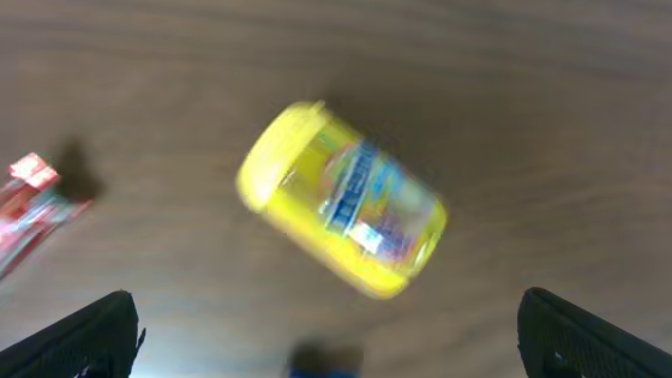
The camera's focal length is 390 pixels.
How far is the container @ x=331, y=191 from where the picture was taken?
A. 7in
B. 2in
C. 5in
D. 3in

A. 7in

